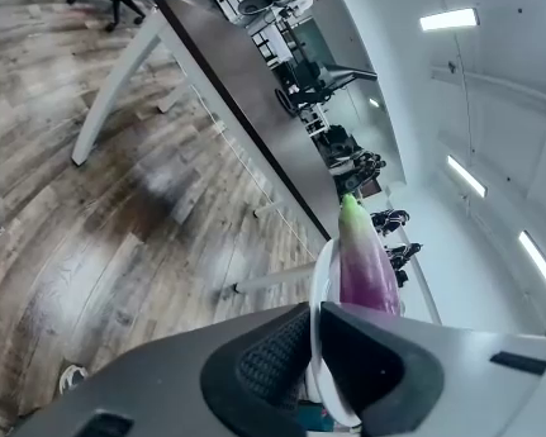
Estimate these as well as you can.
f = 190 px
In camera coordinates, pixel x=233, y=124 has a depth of 1.6 feet.
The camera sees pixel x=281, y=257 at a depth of 6.2 feet.
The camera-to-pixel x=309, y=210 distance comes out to 2.2 feet.
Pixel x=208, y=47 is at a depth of 1.4 feet.
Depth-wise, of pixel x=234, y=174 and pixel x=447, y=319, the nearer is pixel x=234, y=174.
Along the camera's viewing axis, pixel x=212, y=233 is 4.2 feet out.
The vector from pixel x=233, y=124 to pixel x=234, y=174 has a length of 4.1 feet.
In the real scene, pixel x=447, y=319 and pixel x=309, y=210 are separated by 14.0 feet, point to point.
